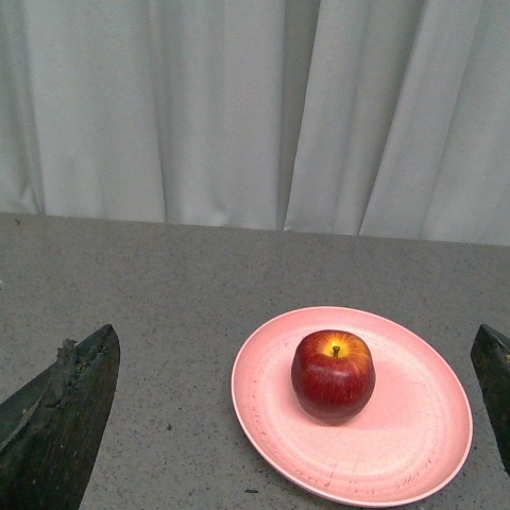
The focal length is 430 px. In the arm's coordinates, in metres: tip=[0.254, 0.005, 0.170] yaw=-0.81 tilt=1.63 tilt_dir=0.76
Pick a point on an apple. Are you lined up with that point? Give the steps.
Apple: at (334, 374)
Going straight down, the gripper lands: below the picture
Error right in the picture ≈ 0.065 m
Error up in the picture ≈ 0.195 m
Picture right, in the arm's axes = (cos(yaw), sin(yaw)) = (cos(-0.81), sin(-0.81)) = (0.689, -0.724)
Picture up, in the arm's axes = (-sin(yaw), cos(yaw)) = (0.724, 0.689)
Move = error right × picture right + error up × picture up = 0.065 × (0.689, -0.724) + 0.195 × (0.724, 0.689) = (0.186, 0.087) m
Target = tip + move = (0.254, 0.005) + (0.186, 0.087) = (0.440, 0.092) m
Distance to move = √(0.186² + 0.087²) = 0.205 m
Lined up (within 0.02 m)? 0.205 ≥ 0.02, so no
